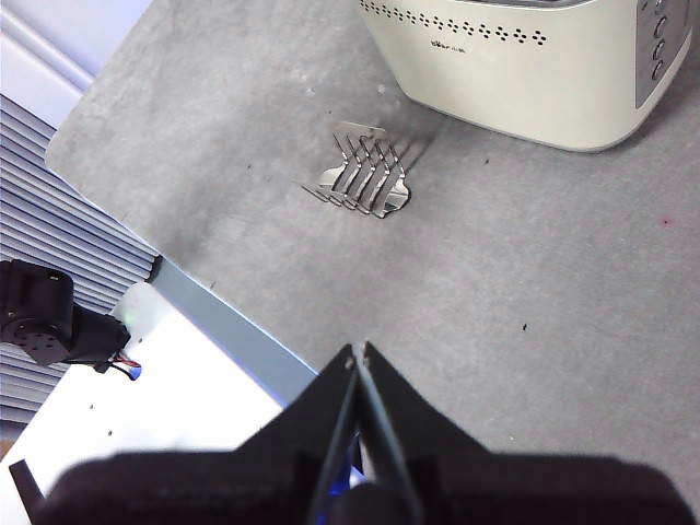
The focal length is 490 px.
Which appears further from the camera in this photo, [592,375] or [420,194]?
[420,194]

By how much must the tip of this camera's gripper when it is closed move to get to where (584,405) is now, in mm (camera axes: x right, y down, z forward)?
(162, 75, 235)

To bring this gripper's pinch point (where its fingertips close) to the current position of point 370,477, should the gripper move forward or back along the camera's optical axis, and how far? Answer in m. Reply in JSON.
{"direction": "back", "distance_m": 0.020}

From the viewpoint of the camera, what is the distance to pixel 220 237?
59.1 centimetres

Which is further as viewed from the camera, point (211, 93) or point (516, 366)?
point (211, 93)

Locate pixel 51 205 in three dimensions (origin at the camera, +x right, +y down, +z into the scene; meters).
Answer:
(-0.778, -0.142, 1.258)

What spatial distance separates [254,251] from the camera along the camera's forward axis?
56.0 cm

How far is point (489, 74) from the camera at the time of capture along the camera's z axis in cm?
38.2

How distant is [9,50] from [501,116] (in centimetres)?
119.1

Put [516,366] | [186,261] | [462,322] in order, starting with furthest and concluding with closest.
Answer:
[186,261]
[462,322]
[516,366]

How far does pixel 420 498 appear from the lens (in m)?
0.066

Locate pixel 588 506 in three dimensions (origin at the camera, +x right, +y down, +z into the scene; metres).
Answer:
(0.025, 0.026, 0.053)

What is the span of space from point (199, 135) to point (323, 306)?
350 mm

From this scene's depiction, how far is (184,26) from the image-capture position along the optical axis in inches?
32.06

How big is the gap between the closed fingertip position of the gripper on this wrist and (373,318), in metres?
0.338

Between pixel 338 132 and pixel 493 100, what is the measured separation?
0.208 m

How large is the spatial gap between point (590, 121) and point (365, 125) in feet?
0.823

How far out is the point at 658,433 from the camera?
1.087 feet

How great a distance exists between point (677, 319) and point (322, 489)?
0.360m

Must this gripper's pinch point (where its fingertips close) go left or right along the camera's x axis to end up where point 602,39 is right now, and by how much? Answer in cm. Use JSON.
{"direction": "right", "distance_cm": 14.9}

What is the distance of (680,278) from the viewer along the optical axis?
0.360 meters

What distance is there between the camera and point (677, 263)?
0.365m

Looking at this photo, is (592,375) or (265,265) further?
(265,265)

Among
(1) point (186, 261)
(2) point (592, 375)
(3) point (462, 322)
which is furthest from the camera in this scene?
(1) point (186, 261)

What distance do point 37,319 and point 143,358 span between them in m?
0.135

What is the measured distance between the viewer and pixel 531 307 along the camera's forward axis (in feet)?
1.313

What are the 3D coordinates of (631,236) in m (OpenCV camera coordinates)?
(0.213, -0.019, 0.386)
